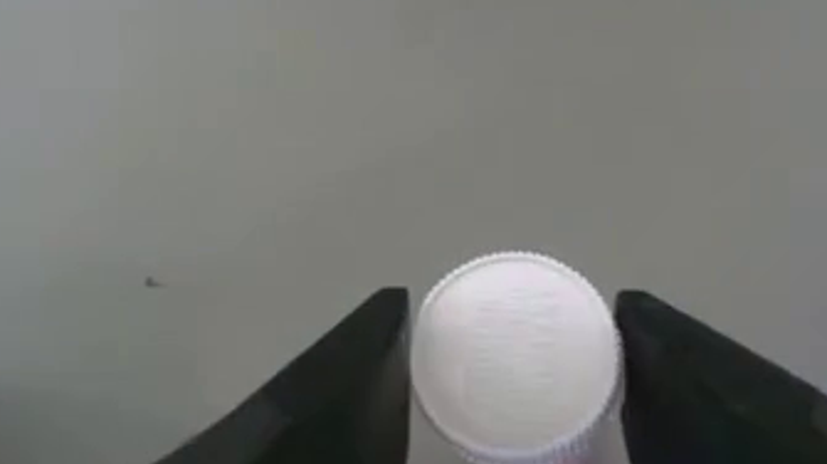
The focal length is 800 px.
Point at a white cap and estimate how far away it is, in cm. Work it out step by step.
Pixel: (507, 361)
Opposite edges: (441, 431), (589, 282)
Size in the image = √((589 − 441)² + (431 − 282)²) = 210 px
Real size ≈ 2.6 cm
Distance from the camera = focal length × real size ÷ size in the image = 800 × 2.6 ÷ 210 = 9.9 cm
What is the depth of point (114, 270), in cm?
19.0
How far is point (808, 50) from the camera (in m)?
0.19
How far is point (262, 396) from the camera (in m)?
0.07
